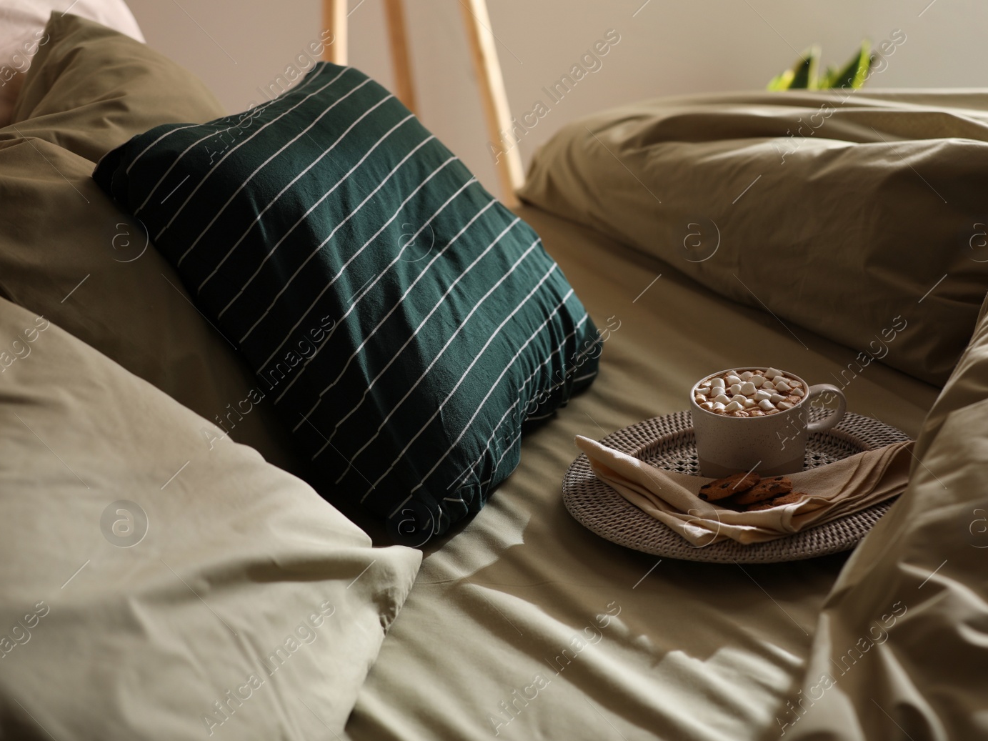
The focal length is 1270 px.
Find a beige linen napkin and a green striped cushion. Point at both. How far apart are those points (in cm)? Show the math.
Beige linen napkin: at (762, 522), depth: about 109.5 cm
Green striped cushion: at (364, 291), depth: about 119.3 cm
Offset in the image plane: about 41.5 cm
Depth offset = 119.3 - 109.5 = 9.8 cm
Total distance = sqrt(offset in the image plane^2 + depth offset^2) = sqrt(41.5^2 + 9.8^2) = 42.6 cm
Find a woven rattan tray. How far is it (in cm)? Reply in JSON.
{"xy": [681, 456], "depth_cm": 125.5}
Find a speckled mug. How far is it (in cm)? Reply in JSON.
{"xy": [759, 434], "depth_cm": 115.9}
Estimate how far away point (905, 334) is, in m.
1.373
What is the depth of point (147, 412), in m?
1.014
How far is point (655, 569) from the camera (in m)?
1.129
